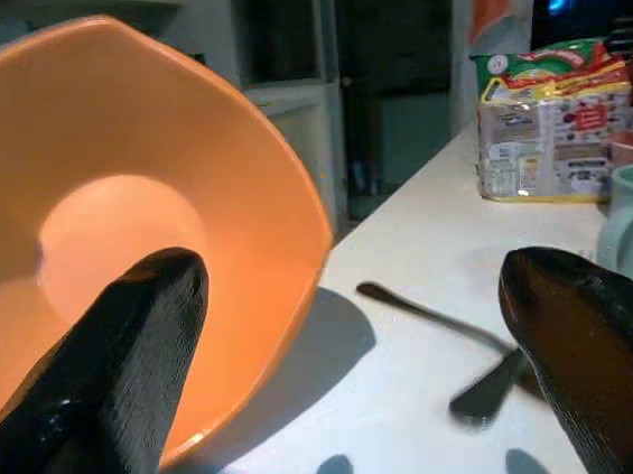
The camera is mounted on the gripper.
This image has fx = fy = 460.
Distance from camera to the surface at (588, 427): does it exceed 20 centimetres? Reply YES or NO.
=> NO
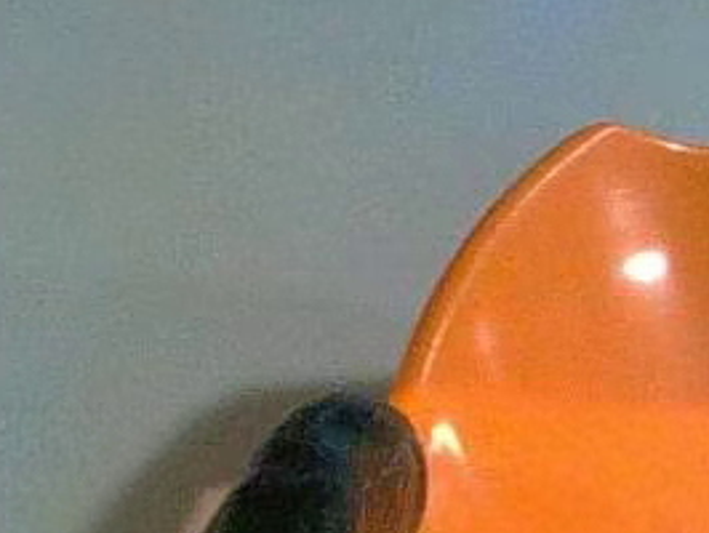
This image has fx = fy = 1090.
Distance from camera to the surface at (14, 345): does it exceed 16 centimetres? Reply YES or NO.
=> YES
